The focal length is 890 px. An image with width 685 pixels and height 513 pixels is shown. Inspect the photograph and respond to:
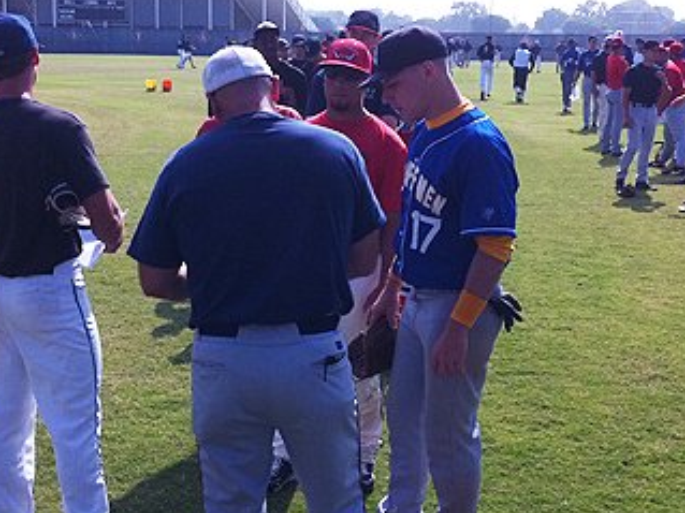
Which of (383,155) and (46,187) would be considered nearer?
(46,187)

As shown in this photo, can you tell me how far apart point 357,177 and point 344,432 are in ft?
3.06

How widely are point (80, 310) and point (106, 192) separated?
0.58 meters

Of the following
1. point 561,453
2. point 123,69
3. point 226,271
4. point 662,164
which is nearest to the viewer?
point 226,271

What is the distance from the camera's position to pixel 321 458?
3.21 metres

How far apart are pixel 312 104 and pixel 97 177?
3416mm

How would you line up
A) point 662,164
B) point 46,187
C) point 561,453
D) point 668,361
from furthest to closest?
point 662,164
point 668,361
point 561,453
point 46,187

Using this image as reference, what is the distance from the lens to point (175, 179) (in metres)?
3.10

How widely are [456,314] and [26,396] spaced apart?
6.95ft

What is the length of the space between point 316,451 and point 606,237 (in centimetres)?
918

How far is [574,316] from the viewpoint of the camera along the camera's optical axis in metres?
8.26

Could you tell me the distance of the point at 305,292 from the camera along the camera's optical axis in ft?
10.2

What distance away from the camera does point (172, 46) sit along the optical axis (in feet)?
236

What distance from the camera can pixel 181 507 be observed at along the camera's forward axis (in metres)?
4.96

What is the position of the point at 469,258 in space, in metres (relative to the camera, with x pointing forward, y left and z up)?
(3.77, -0.54, -0.01)

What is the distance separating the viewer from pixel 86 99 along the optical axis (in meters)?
28.5

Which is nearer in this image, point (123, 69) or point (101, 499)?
point (101, 499)

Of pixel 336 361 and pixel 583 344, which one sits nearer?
pixel 336 361

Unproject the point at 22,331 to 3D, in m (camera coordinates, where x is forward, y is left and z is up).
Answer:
(3.99, 1.44, -0.34)

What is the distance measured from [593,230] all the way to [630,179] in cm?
454

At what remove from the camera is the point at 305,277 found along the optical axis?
3.11 meters

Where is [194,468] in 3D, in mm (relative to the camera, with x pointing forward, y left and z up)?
(5390, 894, -1279)

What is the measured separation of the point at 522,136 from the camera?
22038 mm
